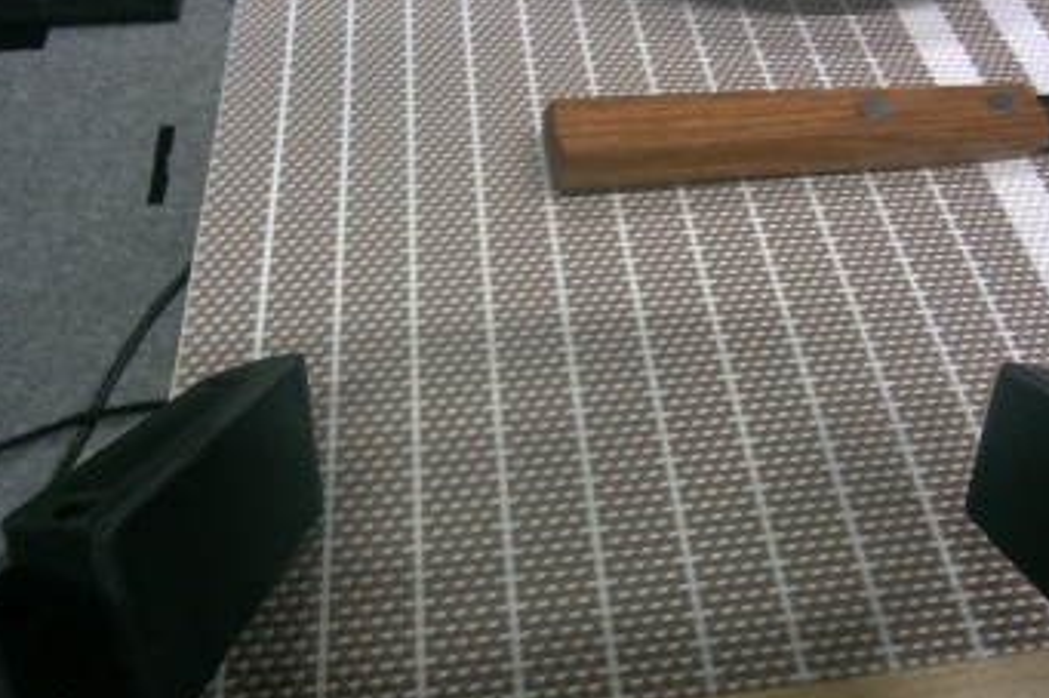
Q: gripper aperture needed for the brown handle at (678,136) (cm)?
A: 1.5 centimeters.
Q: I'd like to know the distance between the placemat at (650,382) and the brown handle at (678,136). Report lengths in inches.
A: 1.8 inches.
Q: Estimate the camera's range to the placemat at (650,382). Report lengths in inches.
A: 4.3 inches.
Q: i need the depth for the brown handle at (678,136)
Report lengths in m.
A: 0.119 meters.
